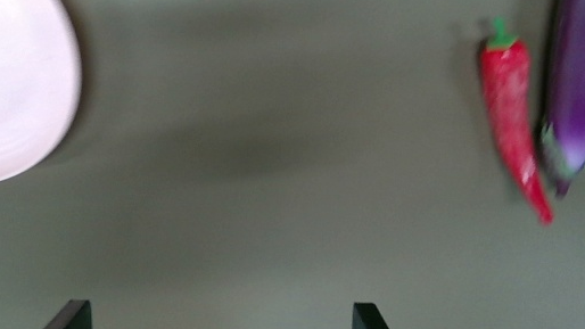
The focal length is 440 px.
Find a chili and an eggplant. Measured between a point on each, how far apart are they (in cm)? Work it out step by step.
Chili: pixel (512, 125), depth: about 35.6 cm
Eggplant: pixel (579, 39), depth: about 32.3 cm
Gap across the image: about 7.0 cm
Depth gap = 35.6 - 32.3 = 3.3 cm
Total distance = sqrt(gap across the image^2 + depth gap^2) = sqrt(7.0^2 + 3.3^2) = 7.7 cm
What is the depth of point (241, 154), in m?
0.37
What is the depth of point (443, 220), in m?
0.41
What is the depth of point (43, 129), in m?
0.33
